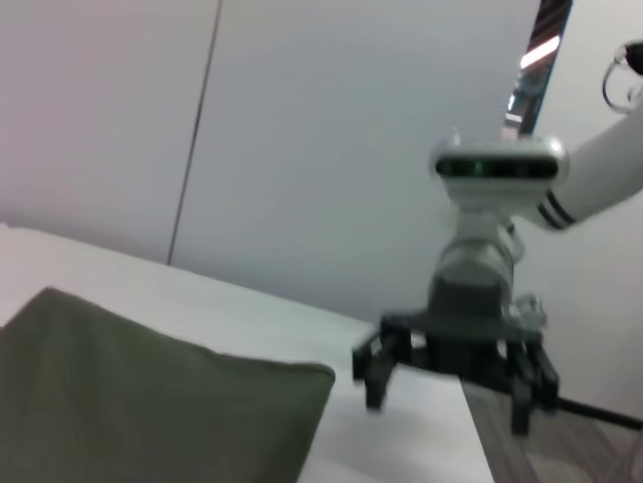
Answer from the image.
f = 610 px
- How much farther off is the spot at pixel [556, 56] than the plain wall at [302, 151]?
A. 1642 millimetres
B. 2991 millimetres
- A
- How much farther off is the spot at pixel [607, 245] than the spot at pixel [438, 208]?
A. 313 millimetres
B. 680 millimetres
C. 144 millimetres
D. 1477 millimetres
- D
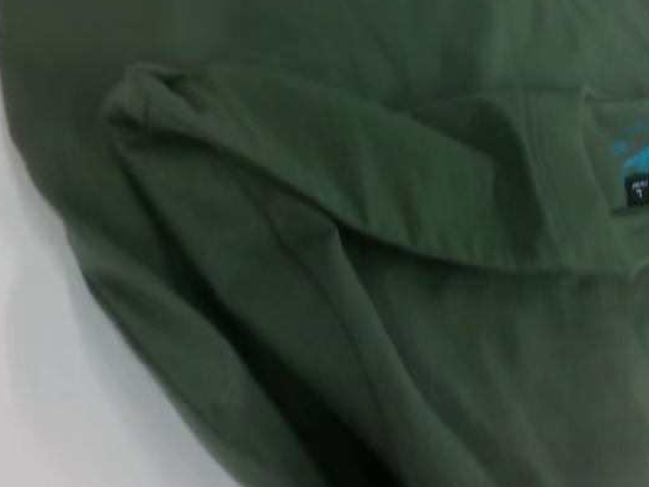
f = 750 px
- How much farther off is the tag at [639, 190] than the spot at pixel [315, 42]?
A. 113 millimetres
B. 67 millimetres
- B
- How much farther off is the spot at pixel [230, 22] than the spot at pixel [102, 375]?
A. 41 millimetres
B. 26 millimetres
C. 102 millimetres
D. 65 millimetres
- D
